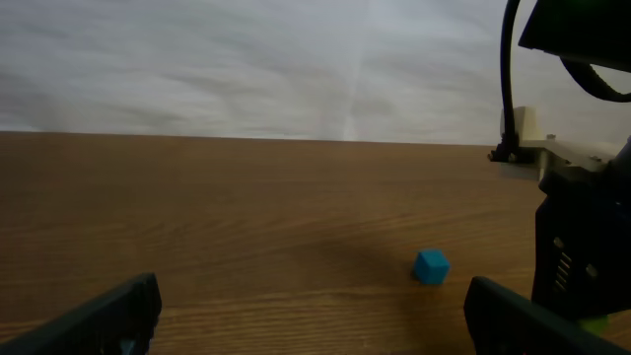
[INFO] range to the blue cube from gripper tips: 28.5 centimeters
